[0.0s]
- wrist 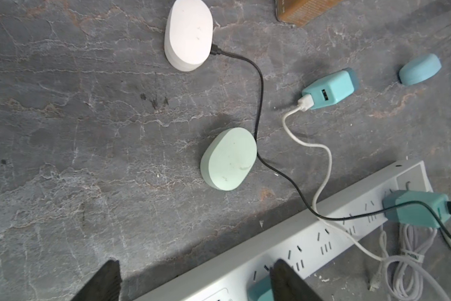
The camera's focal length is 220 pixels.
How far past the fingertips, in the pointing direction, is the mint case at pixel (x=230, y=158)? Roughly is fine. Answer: 11 centimeters
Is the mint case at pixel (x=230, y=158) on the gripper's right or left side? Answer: right
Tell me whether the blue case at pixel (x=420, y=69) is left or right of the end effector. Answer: right
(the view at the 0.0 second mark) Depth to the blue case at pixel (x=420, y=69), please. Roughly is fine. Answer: 34 centimeters
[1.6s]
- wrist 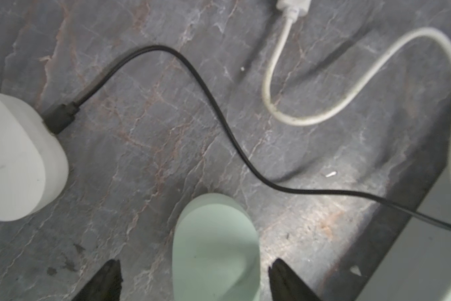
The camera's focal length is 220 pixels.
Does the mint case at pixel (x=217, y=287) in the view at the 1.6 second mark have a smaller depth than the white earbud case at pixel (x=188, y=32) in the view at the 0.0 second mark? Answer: yes
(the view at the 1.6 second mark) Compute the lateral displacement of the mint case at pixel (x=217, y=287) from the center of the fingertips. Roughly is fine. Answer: 1 centimeter to the right
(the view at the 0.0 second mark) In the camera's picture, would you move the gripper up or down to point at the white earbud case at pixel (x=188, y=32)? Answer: up
